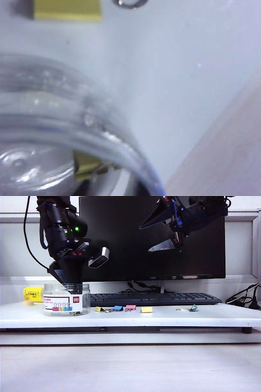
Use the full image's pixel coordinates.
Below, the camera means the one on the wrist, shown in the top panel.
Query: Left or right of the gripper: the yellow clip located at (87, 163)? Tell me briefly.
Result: In this image, the yellow clip located at (87, 163) sits on the gripper's left.
